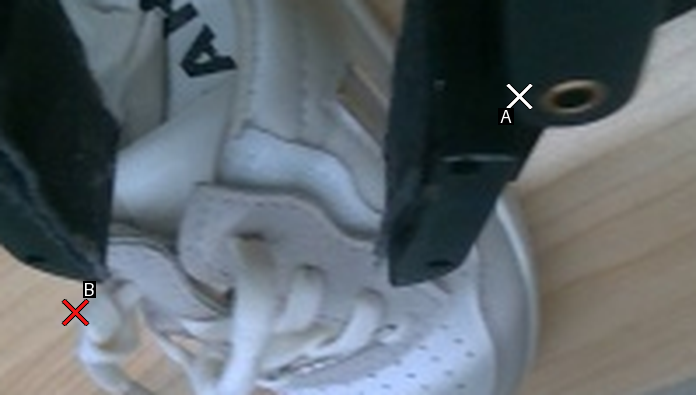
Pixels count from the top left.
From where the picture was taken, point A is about 7 centimetres away.
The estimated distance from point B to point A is 18 centimetres.
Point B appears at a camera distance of 22 centimetres.
